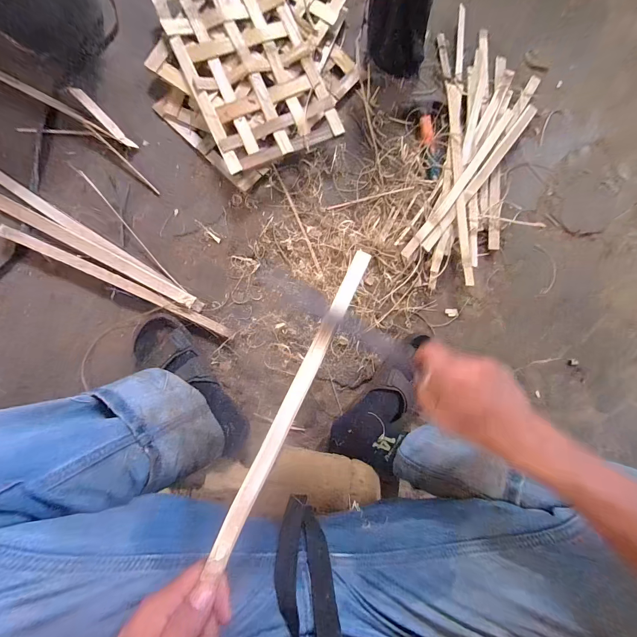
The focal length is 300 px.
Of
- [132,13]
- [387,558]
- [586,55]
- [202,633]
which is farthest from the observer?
[586,55]

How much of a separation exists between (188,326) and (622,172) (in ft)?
3.343

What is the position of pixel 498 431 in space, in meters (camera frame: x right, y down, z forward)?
(0.161, 0.101, 0.267)

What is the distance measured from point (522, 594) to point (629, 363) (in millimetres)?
740

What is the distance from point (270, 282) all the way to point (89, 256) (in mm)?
318

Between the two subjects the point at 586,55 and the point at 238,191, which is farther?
the point at 586,55

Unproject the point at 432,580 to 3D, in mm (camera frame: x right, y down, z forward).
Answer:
(119, 273, 310)

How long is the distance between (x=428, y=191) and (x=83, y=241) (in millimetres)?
658

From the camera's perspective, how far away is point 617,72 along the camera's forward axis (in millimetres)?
727

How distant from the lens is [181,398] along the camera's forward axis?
1.387 feet

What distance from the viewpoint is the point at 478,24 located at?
0.645 m

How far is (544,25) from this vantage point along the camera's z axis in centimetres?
65.8

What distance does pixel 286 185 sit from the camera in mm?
584

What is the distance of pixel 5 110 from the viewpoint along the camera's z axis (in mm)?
517

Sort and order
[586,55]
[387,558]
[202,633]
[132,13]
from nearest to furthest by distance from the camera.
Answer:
[202,633] < [387,558] < [132,13] < [586,55]

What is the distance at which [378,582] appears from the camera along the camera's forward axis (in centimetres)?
31.7

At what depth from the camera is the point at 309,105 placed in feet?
1.827

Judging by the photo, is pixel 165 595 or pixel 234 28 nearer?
pixel 165 595

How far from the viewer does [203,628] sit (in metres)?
0.219

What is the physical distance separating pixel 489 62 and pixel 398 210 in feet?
1.284

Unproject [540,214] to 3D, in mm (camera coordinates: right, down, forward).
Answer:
(504, -236, 677)

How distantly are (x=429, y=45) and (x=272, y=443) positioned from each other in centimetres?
81.1

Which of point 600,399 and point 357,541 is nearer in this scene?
point 357,541
